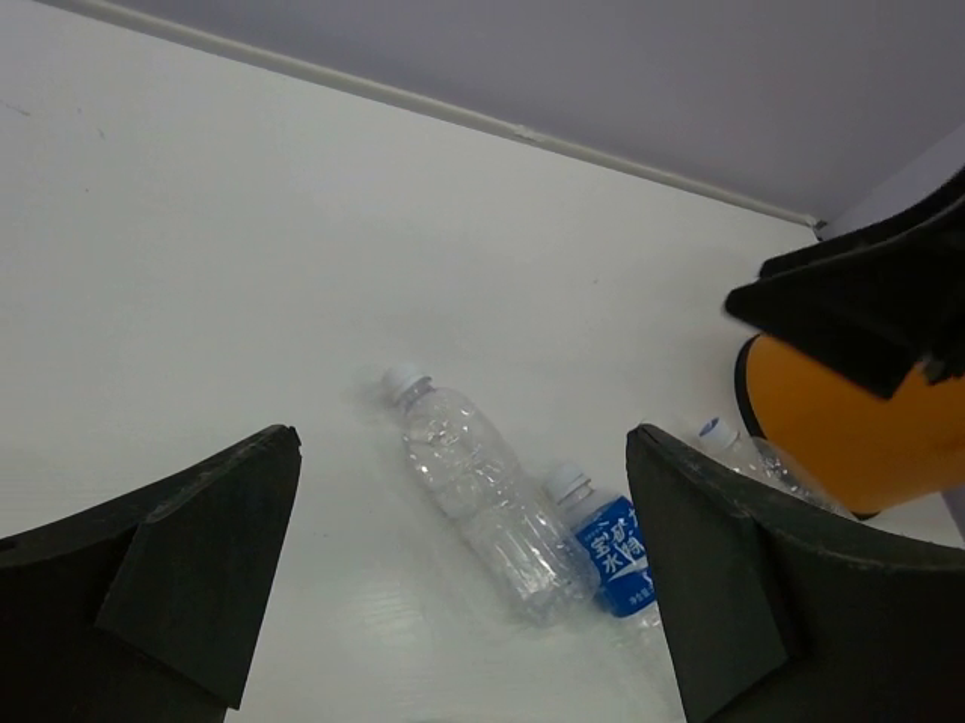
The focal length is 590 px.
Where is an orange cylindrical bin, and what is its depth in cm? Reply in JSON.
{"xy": [879, 452], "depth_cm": 52.7}
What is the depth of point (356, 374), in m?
0.454
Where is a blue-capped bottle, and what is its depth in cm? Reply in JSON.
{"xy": [600, 518], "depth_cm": 42.3}
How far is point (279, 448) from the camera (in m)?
0.136
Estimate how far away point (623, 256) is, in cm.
66.3
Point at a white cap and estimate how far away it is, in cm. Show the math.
Position in the image: (400, 377)
Opposite edges: (385, 391), (418, 366)
Span in pixels = √((418 - 385)² + (391 - 366)²) = 41 px
True span ≈ 3.1 cm
Distance from the camera = focal length × true span / span in pixels = 590 × 3.1 / 41 = 44.6 cm
